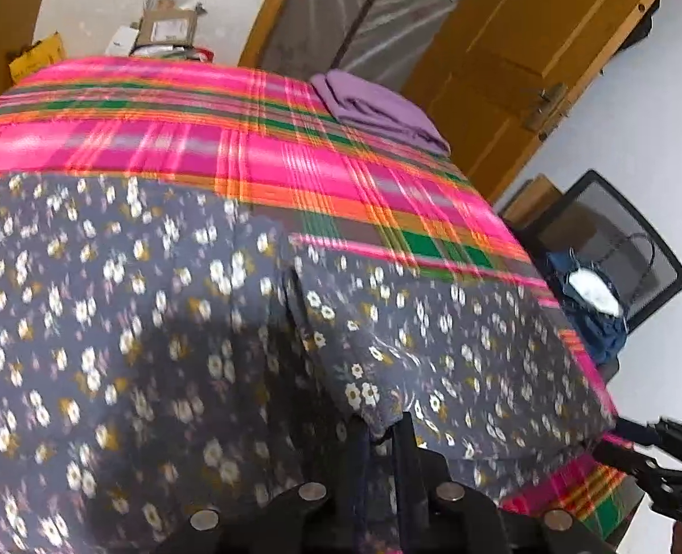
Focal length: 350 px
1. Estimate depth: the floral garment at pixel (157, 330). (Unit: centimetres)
13.7 cm
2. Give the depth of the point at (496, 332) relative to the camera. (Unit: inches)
8.6 in
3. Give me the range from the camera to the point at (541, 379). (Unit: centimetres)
20.8 cm
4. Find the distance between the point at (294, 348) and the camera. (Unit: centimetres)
16.4 cm
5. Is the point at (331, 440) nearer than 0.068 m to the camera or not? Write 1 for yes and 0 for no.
0
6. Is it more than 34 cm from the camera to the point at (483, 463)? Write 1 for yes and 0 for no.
0
